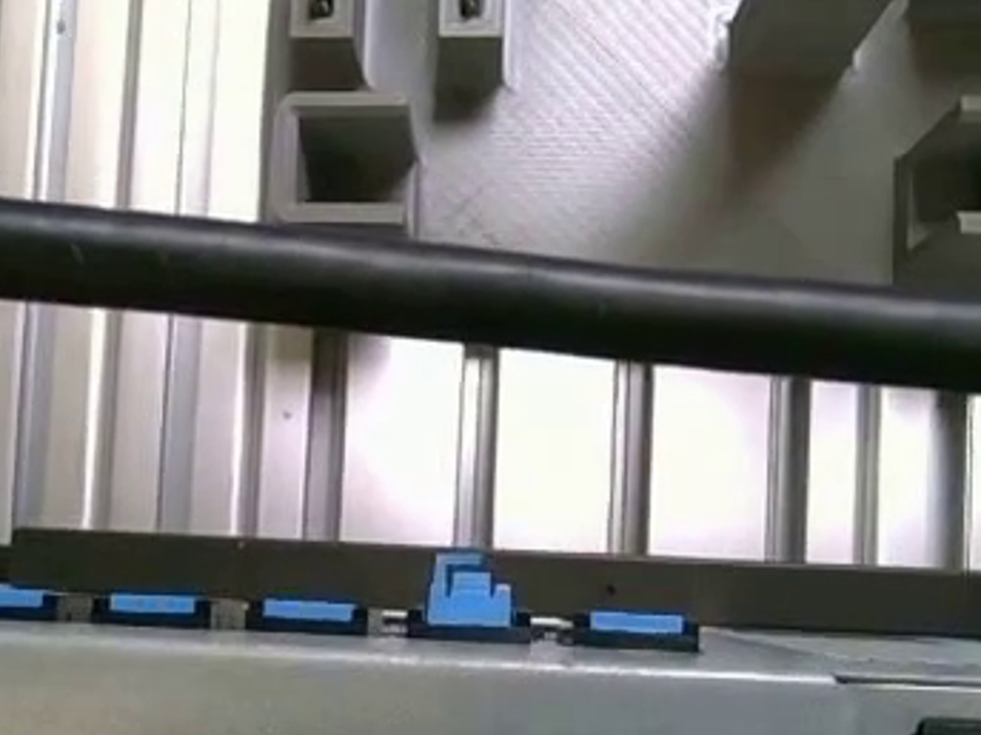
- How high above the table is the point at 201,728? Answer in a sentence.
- Relative to the table, the height of the point at 201,728 is 0.171 meters.
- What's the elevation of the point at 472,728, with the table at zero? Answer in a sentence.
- Relative to the table, the height of the point at 472,728 is 0.171 meters.
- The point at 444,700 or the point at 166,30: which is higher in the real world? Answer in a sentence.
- The one that's higher is the point at 444,700.
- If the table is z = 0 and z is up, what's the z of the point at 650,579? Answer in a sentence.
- Relative to the table, the height of the point at 650,579 is 0.015 meters.
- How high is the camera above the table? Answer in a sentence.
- The camera is 0.288 meters above the table.
